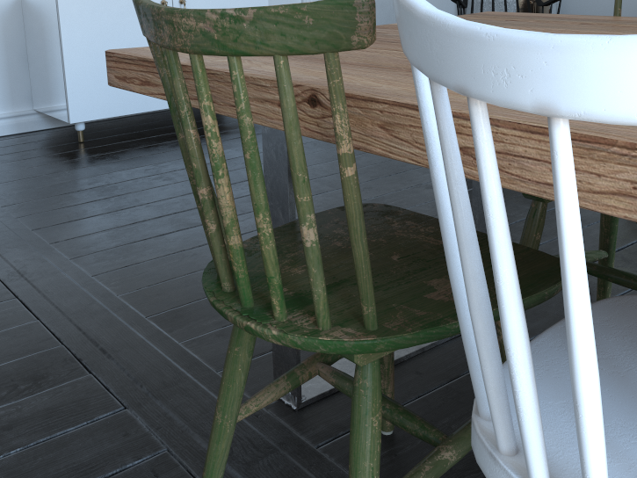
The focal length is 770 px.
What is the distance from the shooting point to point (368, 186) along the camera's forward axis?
2.98 meters

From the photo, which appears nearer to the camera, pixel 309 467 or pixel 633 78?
pixel 633 78

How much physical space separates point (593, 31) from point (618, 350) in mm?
753

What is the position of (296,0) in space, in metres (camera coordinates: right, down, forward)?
(-0.15, -1.58, 5.00)

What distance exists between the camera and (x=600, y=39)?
409 mm

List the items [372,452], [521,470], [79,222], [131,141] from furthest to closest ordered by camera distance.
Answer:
[131,141], [79,222], [372,452], [521,470]

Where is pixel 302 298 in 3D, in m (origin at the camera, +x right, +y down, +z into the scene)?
(-0.02, 0.07, 0.99)

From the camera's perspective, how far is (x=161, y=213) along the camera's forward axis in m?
2.75

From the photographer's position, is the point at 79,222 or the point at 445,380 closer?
the point at 445,380

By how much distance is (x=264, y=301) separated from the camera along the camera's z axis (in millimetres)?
987

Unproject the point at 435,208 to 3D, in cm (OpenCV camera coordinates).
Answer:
(41, -11, 271)

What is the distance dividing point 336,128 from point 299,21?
0.38 feet

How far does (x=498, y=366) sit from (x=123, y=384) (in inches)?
46.4

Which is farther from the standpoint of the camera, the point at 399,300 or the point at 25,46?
the point at 25,46

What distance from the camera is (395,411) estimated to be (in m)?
1.14

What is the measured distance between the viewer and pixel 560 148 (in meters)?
0.46

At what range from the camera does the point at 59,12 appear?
3.54 metres

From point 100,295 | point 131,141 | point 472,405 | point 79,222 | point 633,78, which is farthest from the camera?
point 131,141

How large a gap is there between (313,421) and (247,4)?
3.10 m

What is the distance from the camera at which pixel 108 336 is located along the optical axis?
6.15 feet

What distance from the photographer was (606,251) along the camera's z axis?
5.76 feet

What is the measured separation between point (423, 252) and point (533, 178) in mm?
477

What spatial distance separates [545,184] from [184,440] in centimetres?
103
